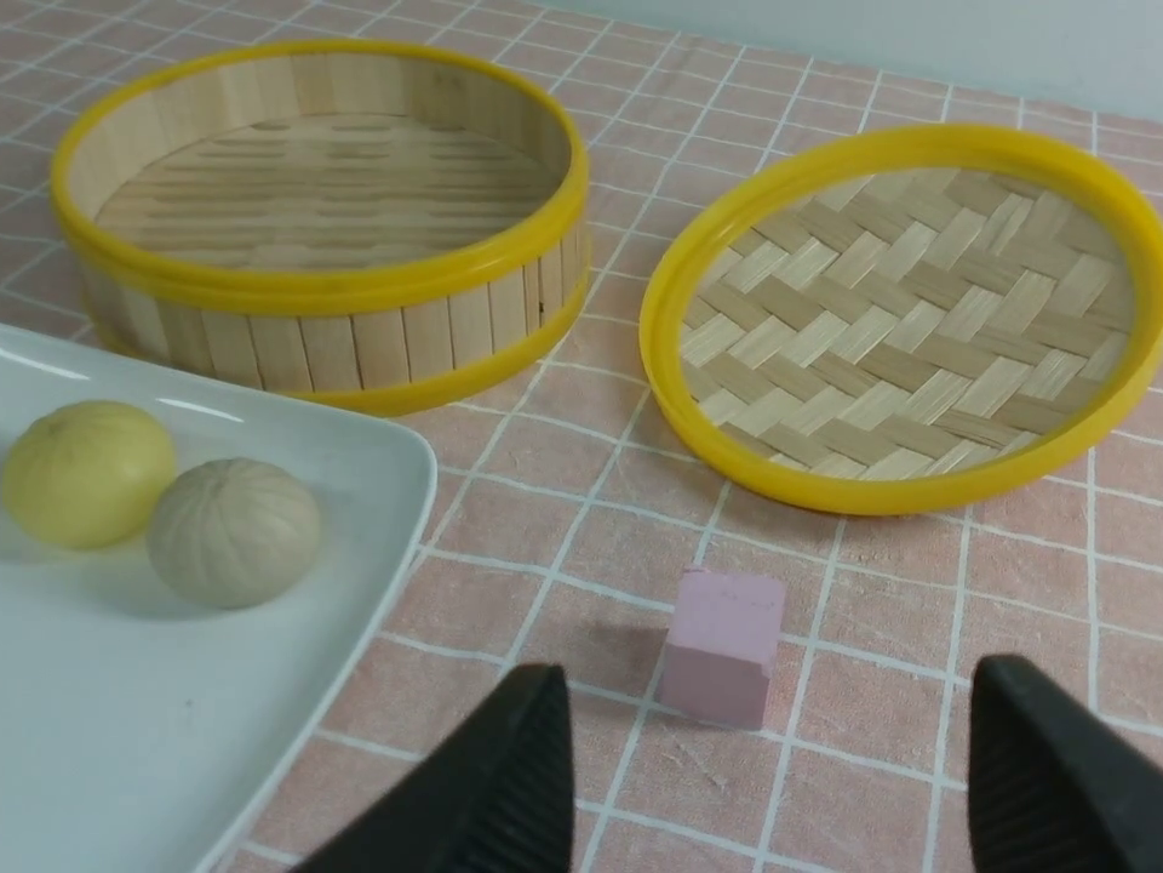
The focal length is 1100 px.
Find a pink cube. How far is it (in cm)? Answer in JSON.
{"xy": [725, 632], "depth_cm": 34.2}
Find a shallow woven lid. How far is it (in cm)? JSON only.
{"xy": [907, 319], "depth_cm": 49.2}
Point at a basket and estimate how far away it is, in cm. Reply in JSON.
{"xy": [320, 195], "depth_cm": 52.8}
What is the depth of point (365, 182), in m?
0.54
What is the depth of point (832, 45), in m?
0.76
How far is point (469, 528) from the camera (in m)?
0.41
